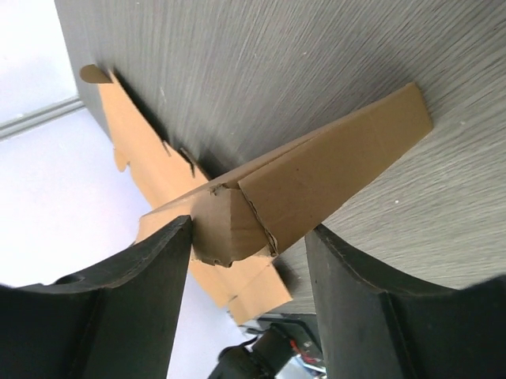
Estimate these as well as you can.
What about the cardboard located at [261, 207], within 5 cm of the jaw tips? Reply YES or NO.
YES
